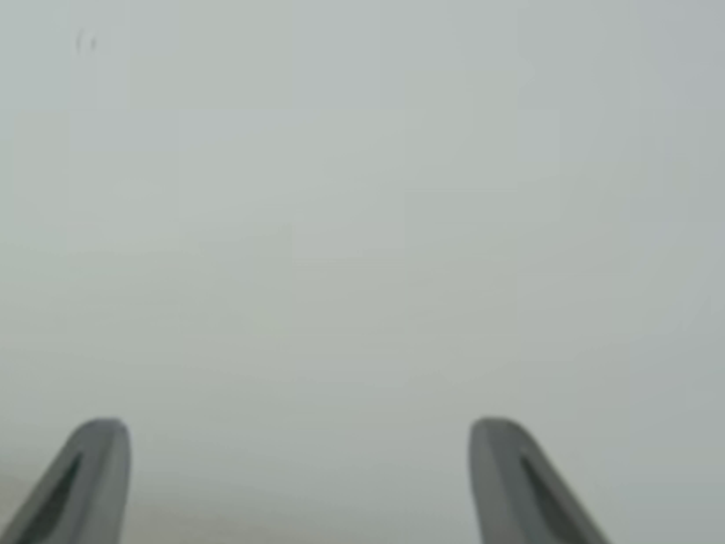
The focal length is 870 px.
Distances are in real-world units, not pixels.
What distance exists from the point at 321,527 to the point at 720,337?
0.305 metres

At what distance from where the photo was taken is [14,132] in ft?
2.092

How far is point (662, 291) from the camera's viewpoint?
52.3cm

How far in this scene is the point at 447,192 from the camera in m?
0.550

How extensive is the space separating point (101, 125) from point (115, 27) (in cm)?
6.7

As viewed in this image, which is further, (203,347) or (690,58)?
(203,347)

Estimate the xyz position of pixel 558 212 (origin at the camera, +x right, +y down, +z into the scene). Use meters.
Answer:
(0.115, -0.035, 0.532)

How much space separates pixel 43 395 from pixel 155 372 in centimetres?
11.6

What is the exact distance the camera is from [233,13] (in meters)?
0.567

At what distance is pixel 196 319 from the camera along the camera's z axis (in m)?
0.625

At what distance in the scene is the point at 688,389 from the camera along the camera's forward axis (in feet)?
1.743

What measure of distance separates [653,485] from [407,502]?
165mm

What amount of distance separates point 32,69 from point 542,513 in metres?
0.613

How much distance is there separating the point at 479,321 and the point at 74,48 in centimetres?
33.6

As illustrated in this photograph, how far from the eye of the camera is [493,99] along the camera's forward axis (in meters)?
0.529

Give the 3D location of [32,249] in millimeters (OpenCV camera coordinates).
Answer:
(-257, -19, 657)

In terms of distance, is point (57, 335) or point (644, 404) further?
point (57, 335)

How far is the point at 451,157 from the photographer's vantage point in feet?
1.786

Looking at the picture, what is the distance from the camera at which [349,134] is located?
561 mm

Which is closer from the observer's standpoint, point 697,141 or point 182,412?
point 697,141

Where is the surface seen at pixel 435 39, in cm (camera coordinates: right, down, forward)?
(4.1, -13.5, 53.3)
